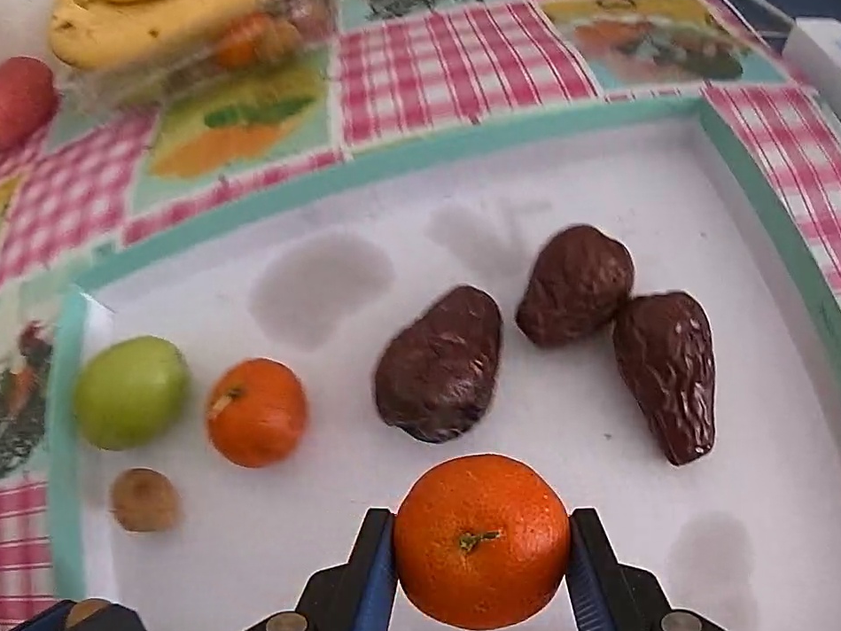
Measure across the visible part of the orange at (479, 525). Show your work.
True span ~ 3.7 cm
Edge pixels: (473, 455), (490, 628)
Span in pixels = sqrt((490 - 473)**2 + (628 - 455)**2) = 174 px
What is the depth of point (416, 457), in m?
0.178
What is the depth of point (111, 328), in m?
0.209
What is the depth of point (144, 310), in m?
0.210
